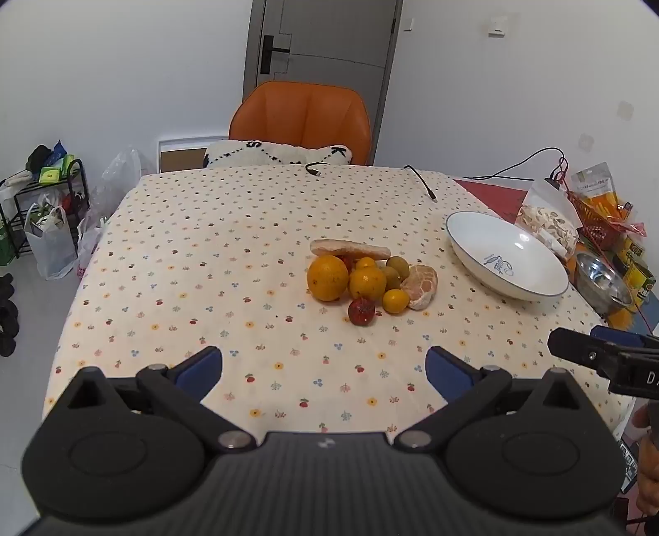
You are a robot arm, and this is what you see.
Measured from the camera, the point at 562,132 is 0.8 metres away.
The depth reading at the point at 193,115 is 1.5 metres.
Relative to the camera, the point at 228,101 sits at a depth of 1.5 metres.
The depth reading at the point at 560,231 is 0.5 metres.
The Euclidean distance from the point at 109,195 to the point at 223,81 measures 0.9 metres.
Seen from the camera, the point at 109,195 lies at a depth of 1.3 metres.
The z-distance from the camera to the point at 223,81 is 1.4 metres.
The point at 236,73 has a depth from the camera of 1.4 metres.
